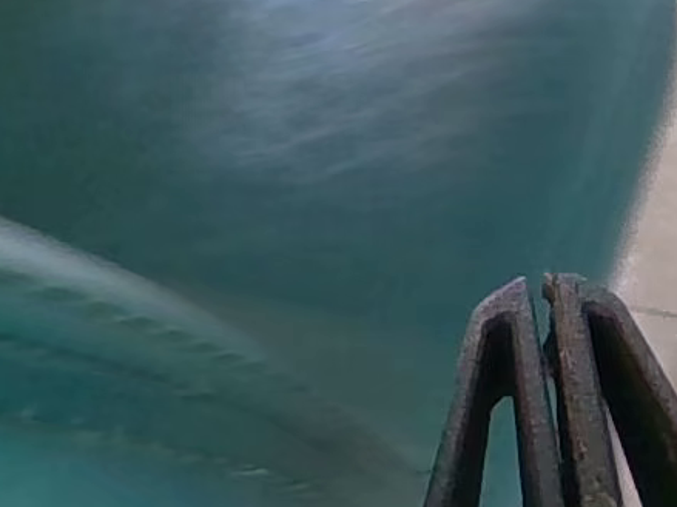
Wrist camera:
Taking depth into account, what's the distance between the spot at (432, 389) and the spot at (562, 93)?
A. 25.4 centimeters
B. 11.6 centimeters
B. 11.6 centimeters
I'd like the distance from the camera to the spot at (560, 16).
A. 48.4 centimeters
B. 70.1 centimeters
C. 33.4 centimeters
C. 33.4 centimeters
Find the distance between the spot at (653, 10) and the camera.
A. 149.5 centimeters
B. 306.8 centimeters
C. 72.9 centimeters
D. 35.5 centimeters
D. 35.5 centimeters
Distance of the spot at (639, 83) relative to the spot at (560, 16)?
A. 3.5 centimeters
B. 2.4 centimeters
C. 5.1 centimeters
A. 3.5 centimeters
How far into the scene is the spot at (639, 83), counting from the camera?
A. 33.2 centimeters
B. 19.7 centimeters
A. 33.2 centimeters
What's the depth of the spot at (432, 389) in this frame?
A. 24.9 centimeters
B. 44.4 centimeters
A. 24.9 centimeters
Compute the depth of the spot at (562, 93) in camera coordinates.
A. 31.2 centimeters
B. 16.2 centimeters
A. 31.2 centimeters
